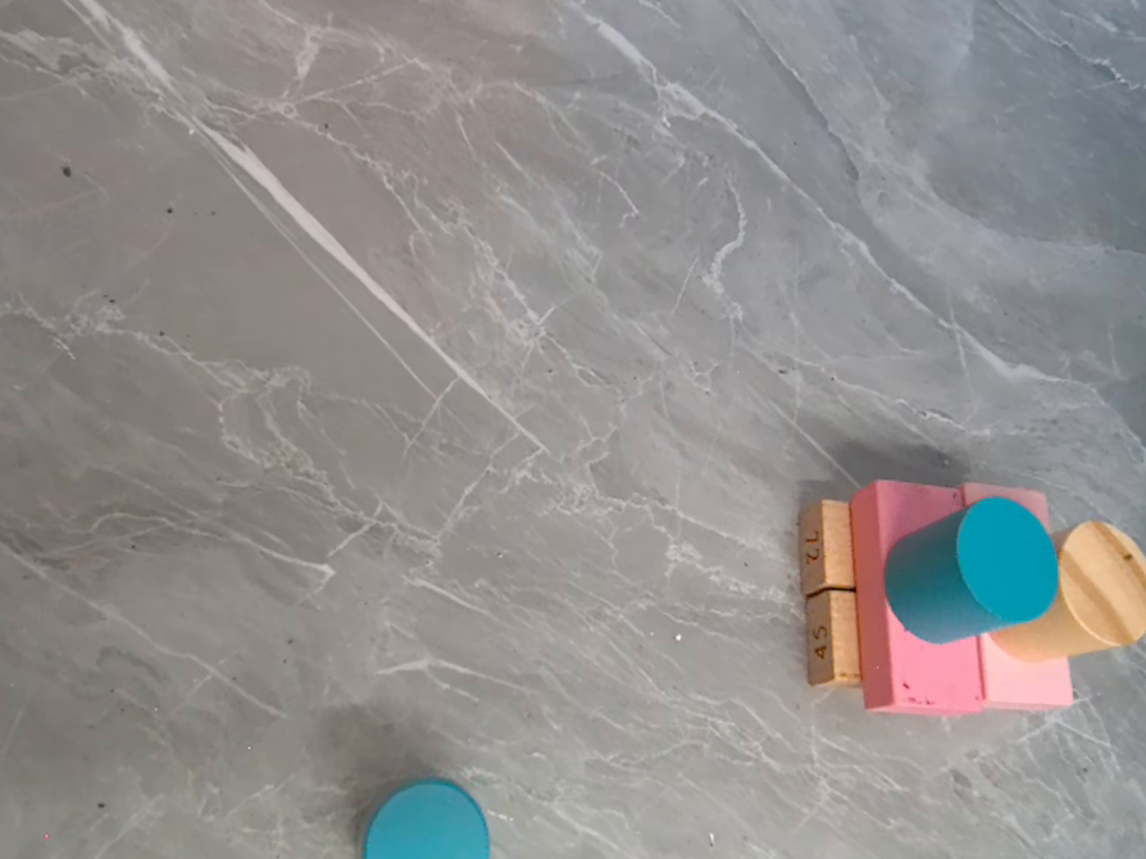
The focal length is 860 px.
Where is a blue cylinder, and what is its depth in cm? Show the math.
Pixel: (978, 563)
Edges: (955, 515), (987, 632)
Span in pixels = √((987 − 955)² + (632 − 515)²) = 121 px
Real span ≈ 2.8 cm
Depth = focal length × real span ÷ span in pixels = 860 × 2.8 ÷ 121 = 19.9 cm
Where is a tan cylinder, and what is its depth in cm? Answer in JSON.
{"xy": [1106, 605], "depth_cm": 21.8}
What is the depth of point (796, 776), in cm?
25.0
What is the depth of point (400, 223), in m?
0.262
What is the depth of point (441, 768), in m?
0.225
